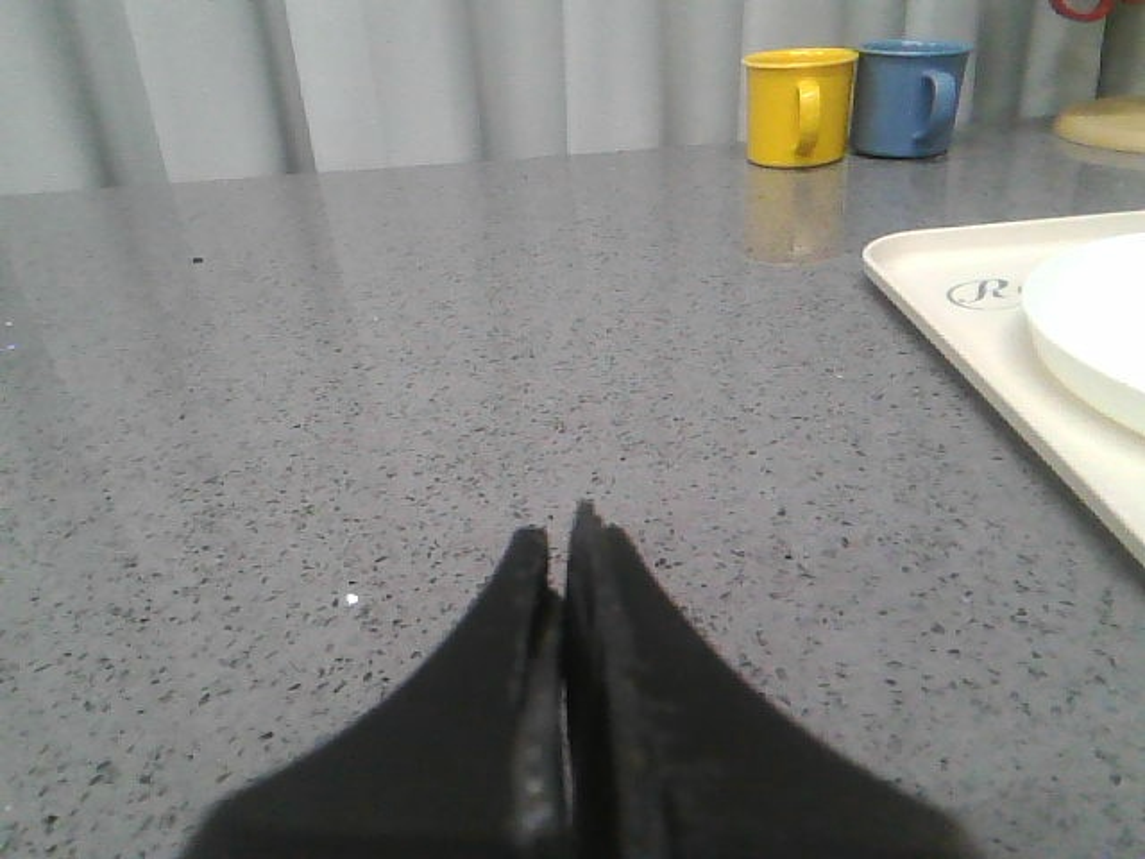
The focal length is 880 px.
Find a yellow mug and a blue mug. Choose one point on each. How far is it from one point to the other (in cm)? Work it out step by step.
Yellow mug: at (800, 88), depth ≈ 56.4 cm
Blue mug: at (907, 81), depth ≈ 57.0 cm
Difference across the image ≈ 7.1 cm
Depth difference = 57.0 - 56.4 = 0.6 cm
Straight-line distance = sqrt(difference across the image^2 + depth difference^2) = sqrt(7.1^2 + 0.6^2) = 7.1 cm
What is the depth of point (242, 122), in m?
0.674
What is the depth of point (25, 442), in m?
0.320
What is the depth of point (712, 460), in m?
0.273
